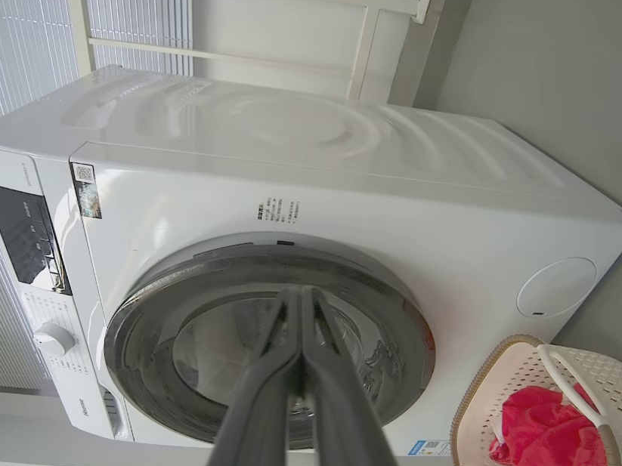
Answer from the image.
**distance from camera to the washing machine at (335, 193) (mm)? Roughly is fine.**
404 millimetres

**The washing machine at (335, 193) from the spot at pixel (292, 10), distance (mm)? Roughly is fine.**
857 millimetres

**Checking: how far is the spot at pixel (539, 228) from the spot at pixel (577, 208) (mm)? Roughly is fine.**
57 millimetres

